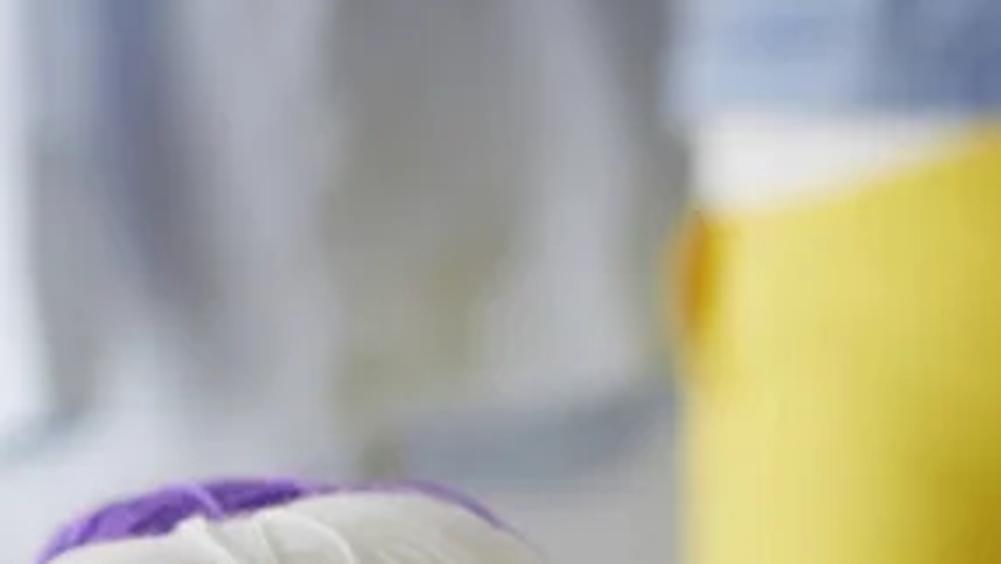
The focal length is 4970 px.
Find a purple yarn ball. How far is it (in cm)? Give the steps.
Position in the image: (218, 509)
Opposite edges: (61, 527), (491, 513)
Size in the image = √((491 − 61)² + (527 − 513)²) = 430 px
Actual size ≈ 11.7 cm
Distance from the camera = focal length × actual size ÷ size in the image = 4970 × 11.7 ÷ 430 = 135.2 cm
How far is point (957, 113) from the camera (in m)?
2.06
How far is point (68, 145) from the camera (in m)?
2.51
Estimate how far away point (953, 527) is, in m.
1.97
